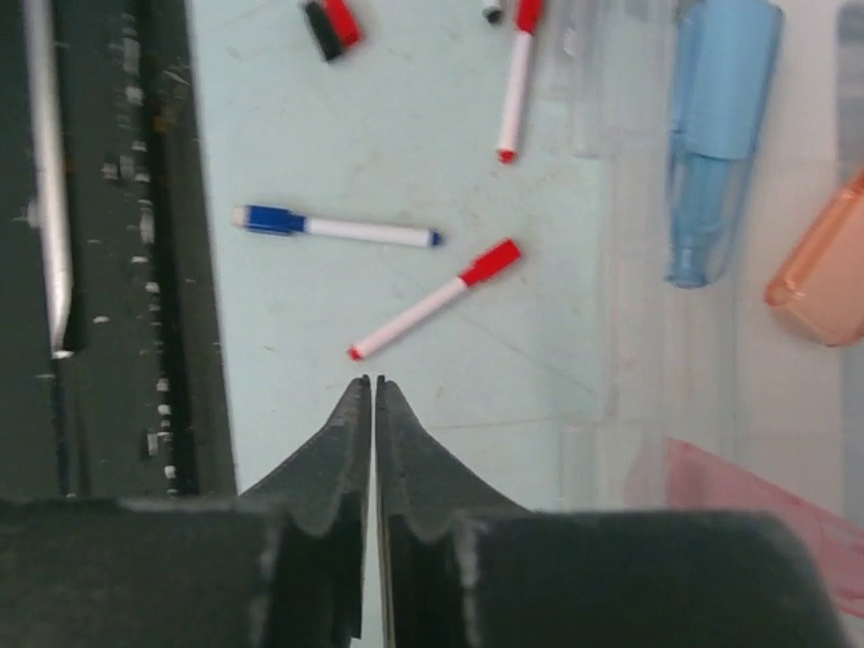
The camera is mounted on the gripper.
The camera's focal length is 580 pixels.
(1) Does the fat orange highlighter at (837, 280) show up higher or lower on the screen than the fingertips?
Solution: higher
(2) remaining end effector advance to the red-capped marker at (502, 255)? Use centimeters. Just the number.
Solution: 13.9
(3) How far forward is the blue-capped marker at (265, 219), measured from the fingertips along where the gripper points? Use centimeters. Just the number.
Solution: 15.9
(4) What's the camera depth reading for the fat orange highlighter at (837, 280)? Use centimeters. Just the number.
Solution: 15.8
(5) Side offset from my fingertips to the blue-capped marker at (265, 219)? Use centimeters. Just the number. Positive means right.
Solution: -5.9
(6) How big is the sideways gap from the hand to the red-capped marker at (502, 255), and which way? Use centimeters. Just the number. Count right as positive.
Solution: 6.7
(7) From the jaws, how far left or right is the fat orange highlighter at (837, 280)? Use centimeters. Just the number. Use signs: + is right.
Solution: 12.7
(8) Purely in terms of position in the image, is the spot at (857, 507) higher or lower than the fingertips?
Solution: lower
